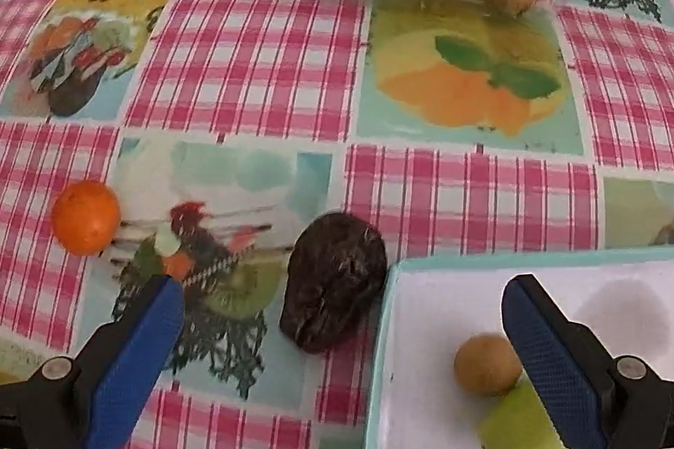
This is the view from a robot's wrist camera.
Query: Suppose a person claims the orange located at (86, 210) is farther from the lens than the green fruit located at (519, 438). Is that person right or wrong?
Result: right
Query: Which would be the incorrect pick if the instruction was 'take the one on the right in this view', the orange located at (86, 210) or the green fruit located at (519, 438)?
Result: the orange
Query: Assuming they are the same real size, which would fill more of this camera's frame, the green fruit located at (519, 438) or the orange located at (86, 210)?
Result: the green fruit
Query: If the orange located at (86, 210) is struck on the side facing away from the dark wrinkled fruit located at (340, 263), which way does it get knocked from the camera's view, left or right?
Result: right
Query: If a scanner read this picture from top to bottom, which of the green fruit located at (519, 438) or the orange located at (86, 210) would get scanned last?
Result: the green fruit
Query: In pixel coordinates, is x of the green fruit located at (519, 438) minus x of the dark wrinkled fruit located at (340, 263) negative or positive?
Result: positive
